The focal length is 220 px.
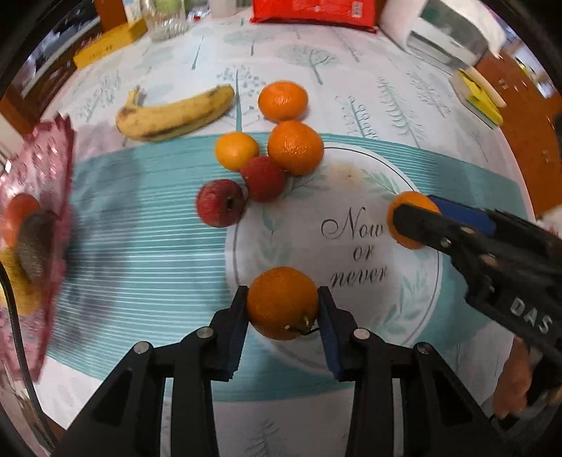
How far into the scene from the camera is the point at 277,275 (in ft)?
0.34

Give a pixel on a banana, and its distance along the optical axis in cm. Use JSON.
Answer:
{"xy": [176, 114], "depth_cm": 15.3}

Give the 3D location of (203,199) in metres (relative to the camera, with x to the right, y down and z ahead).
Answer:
(-0.049, -0.025, 0.133)

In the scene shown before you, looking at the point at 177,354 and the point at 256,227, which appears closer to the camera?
the point at 177,354

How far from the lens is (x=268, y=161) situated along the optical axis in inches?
5.72

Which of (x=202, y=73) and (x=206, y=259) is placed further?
(x=202, y=73)

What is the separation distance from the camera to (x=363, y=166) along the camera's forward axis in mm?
189

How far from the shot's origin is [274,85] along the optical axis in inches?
6.39

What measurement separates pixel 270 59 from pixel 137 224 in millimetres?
266

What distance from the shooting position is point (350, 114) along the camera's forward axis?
8.09 inches

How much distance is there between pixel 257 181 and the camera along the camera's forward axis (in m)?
0.14

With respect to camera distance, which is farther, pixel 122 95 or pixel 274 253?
pixel 122 95

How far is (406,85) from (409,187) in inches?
8.76

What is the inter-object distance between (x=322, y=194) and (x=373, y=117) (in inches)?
5.32

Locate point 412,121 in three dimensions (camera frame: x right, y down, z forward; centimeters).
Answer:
(17.9, -15.7, 22.0)

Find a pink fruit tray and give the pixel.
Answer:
(42,169)

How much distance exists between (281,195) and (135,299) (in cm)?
14.8

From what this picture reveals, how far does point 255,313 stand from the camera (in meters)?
0.10

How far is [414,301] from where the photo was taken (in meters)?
0.16

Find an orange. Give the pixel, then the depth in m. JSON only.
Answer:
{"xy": [283, 302], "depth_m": 0.097}
